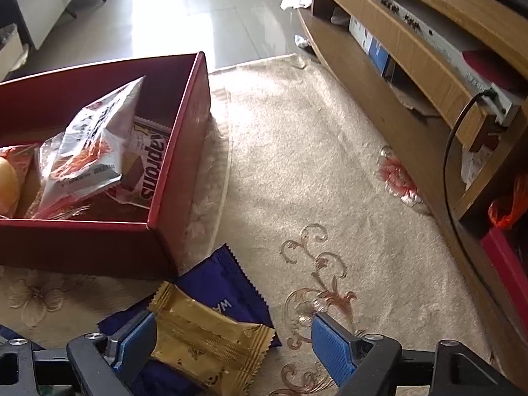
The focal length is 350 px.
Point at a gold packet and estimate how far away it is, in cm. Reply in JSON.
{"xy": [214, 344], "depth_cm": 18.8}
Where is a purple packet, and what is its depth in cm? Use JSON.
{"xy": [223, 288], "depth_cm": 21.5}
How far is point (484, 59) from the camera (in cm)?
29.8
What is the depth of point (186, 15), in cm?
106.9
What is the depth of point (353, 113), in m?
0.30
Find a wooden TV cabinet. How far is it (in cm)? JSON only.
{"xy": [419, 43], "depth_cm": 34.1}
